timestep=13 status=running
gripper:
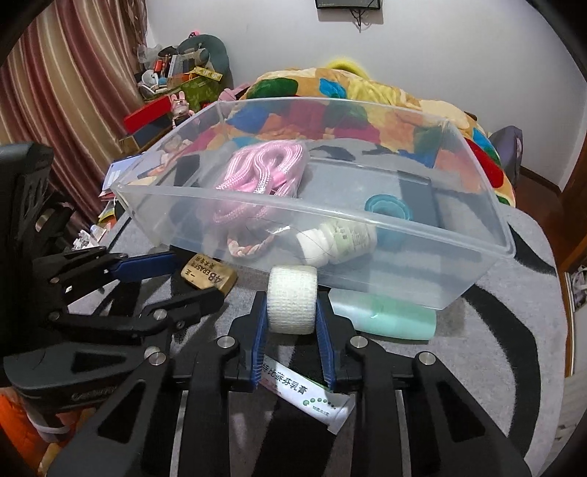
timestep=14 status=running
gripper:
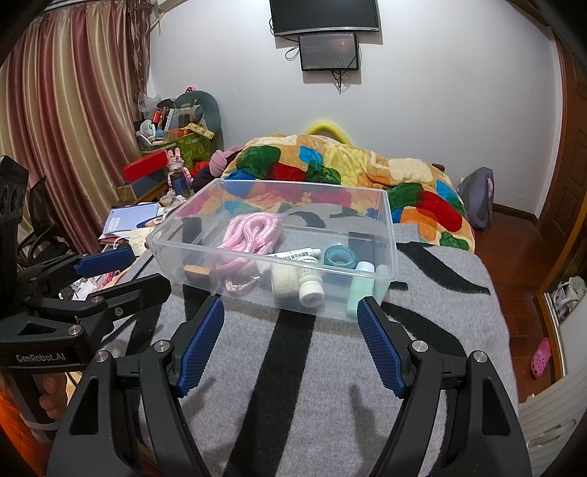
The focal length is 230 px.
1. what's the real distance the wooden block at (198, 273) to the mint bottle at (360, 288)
16.6 cm
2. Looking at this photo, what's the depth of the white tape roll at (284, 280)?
19.5 cm
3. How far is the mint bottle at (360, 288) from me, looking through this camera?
17.6 cm
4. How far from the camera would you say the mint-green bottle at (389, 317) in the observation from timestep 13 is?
11.5 cm
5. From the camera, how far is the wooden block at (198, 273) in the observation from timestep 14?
23.2 cm
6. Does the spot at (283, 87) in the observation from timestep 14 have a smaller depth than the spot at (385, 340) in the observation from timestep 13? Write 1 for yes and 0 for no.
0
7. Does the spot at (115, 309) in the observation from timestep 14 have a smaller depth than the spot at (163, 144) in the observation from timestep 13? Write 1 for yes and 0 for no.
1
